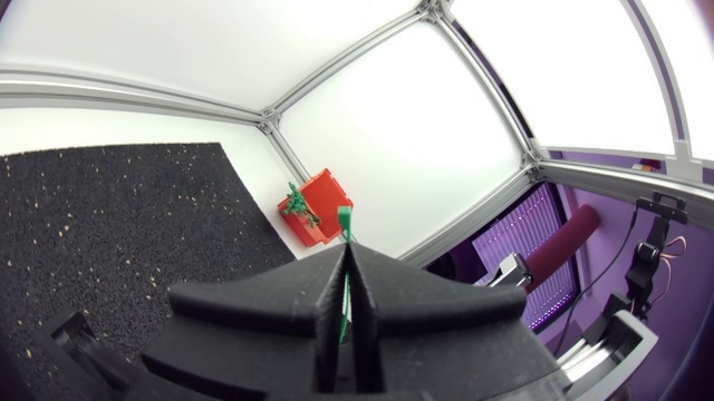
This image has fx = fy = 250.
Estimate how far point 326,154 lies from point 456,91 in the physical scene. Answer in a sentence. I'd say 520 mm.
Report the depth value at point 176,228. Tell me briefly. Maybe 284 mm.
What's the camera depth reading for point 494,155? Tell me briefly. Maybe 810 mm.
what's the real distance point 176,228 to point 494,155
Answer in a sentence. It comes to 948 mm.
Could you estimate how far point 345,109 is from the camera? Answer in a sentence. The depth is 857 mm.
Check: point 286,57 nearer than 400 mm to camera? no
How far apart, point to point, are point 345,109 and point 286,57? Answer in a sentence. They're about 298 mm apart.
